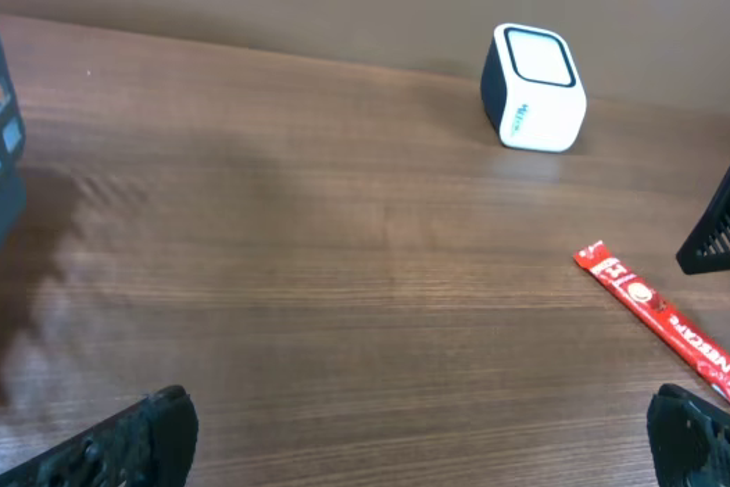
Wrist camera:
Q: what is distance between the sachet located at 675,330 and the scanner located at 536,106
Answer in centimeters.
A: 24.6 centimeters
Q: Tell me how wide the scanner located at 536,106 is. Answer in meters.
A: 0.110 meters
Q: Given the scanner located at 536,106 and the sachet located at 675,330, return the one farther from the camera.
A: The scanner
